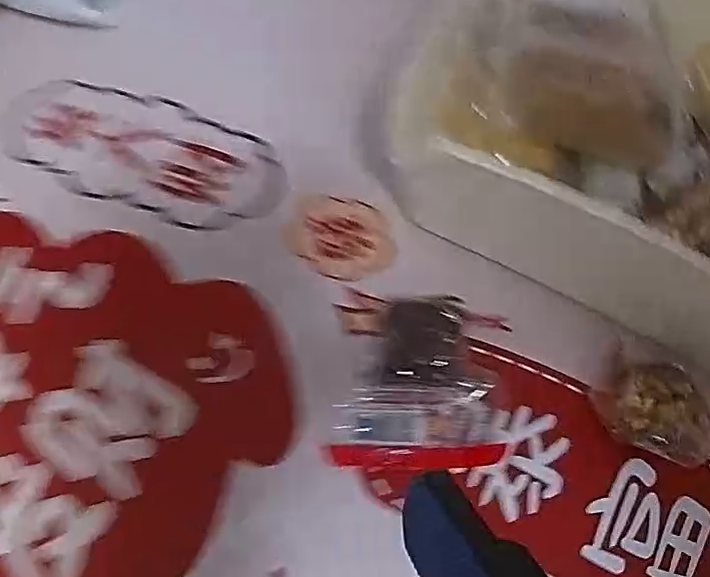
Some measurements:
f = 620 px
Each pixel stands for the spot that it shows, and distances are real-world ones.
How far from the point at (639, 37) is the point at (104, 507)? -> 14.4 in
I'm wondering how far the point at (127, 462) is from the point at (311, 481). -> 3.6 in
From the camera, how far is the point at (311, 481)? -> 10.7 in
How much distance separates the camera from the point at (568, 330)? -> 11.8 in
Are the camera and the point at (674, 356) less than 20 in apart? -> yes
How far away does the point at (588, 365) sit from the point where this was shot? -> 11.4 in
